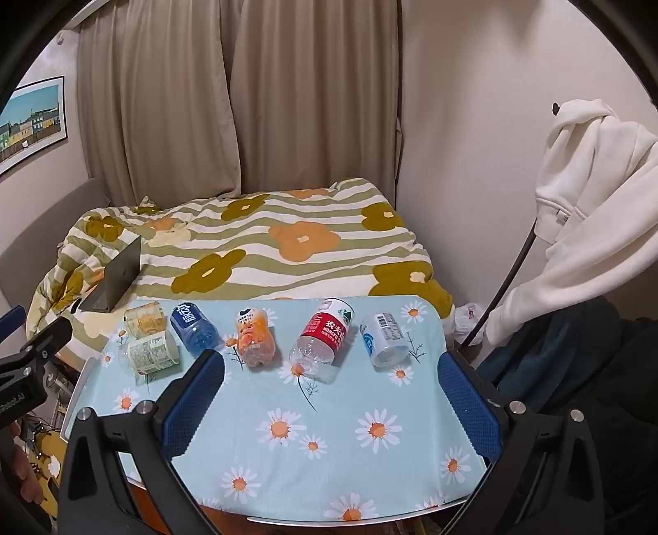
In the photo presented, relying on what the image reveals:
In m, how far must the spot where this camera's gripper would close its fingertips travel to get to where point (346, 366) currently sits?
0.277

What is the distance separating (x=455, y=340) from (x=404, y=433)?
573mm

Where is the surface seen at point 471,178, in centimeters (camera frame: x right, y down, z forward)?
(51.2, -36.6, 75.2)

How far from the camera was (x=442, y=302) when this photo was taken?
23.82 inches

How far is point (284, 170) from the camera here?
4.817 ft

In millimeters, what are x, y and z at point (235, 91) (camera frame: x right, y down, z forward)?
(-529, -1063, 1056)

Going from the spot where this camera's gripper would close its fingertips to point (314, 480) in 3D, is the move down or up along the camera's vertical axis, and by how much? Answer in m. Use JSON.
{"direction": "down", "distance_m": 0.217}

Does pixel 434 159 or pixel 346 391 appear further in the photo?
pixel 434 159

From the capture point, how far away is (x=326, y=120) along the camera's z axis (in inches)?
51.89

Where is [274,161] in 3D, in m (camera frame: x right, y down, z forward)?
(-0.338, -0.742, 1.421)

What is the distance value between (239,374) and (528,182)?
81.1 cm

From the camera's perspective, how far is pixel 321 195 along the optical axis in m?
1.392

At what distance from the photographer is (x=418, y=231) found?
49.36 inches

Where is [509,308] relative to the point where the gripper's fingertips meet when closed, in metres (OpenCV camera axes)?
(0.209, -0.004, 0.109)

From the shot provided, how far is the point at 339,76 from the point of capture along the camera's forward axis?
1.120 meters

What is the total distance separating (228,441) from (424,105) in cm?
139.8

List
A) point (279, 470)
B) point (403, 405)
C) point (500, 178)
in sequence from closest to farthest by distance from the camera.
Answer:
point (279, 470)
point (403, 405)
point (500, 178)

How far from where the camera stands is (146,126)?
107.5 cm

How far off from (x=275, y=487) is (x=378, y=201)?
123.4 centimetres

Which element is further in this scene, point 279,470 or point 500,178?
point 500,178

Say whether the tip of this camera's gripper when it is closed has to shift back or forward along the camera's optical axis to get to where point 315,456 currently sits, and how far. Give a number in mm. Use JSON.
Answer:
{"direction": "forward", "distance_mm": 144}

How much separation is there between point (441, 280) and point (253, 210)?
96.2 centimetres

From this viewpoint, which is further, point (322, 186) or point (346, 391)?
point (322, 186)

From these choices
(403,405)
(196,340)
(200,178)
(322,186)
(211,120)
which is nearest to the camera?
(403,405)

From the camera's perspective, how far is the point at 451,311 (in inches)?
24.03

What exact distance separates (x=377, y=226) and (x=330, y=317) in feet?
2.503

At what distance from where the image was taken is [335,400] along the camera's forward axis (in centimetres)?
34.1
